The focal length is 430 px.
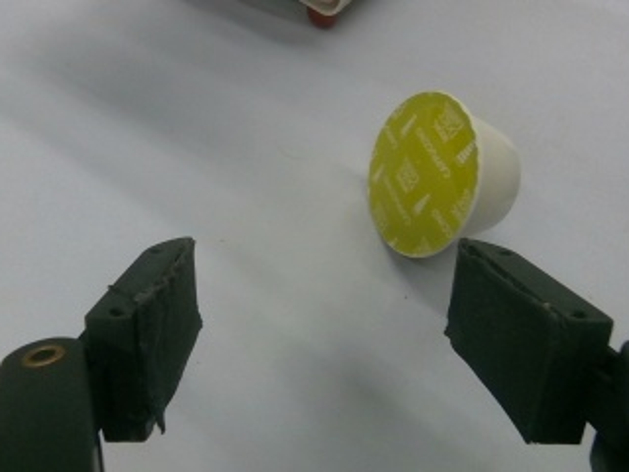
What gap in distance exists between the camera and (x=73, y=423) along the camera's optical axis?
5.0 centimetres

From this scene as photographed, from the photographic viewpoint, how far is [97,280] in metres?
0.143

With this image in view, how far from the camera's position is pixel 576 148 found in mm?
202

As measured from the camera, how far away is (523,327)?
77mm

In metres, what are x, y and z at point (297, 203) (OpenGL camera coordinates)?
(-0.007, 0.013, -0.169)

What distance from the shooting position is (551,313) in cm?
7.2

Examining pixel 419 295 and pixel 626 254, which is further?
pixel 626 254

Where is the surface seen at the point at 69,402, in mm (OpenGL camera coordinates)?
(-32, -21, -53)

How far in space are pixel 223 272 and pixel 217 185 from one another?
0.125 ft

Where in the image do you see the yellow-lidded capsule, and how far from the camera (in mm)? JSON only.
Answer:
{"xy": [443, 172], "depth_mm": 134}

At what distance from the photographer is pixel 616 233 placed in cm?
18.0

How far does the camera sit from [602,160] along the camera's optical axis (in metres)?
0.199

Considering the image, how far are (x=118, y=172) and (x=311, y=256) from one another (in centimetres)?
8.5

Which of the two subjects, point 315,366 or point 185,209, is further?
point 185,209

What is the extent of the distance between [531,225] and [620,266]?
3.5 centimetres

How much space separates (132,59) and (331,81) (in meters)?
0.096

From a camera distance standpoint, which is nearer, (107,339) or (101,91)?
(107,339)

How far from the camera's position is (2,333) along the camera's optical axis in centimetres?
13.0
